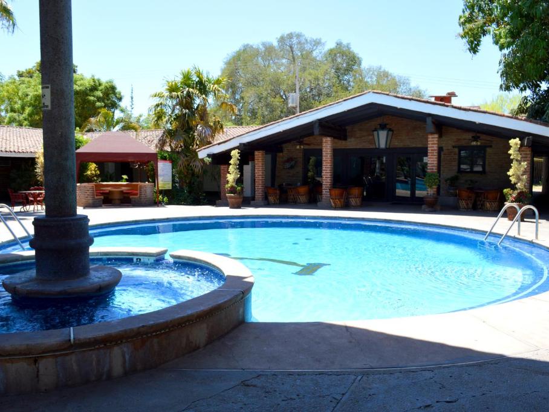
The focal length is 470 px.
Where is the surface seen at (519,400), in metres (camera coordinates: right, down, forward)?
(1.42, 1.12, 2.72)

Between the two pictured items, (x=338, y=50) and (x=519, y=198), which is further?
(x=338, y=50)

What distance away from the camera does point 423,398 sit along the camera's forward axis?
9.01 ft

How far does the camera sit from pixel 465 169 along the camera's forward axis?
55.7ft

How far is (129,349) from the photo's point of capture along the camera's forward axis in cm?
315

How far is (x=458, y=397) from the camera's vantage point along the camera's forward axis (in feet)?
9.07

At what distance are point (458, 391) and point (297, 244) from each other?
25.4 feet

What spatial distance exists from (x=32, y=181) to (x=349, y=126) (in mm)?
14747

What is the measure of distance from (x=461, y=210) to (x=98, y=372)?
47.2ft

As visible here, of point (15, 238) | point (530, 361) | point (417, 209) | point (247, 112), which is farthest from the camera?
point (247, 112)

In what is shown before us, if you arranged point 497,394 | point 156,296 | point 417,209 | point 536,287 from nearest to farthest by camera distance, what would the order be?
point 497,394
point 156,296
point 536,287
point 417,209

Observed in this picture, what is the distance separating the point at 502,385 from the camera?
9.55 feet

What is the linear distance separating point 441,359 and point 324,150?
554 inches

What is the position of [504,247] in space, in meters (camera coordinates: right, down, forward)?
(4.53, 0.82, 9.27)

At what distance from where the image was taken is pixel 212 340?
372 cm

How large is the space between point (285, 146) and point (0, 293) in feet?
51.6

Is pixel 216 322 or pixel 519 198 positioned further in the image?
pixel 519 198

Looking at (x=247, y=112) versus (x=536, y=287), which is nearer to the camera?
(x=536, y=287)

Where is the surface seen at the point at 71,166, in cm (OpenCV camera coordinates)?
(-203, -39, 467)

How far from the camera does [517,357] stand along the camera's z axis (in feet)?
11.1

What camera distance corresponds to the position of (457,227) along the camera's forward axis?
11.4 meters

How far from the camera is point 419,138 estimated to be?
57.6ft

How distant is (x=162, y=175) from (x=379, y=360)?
16.0 meters
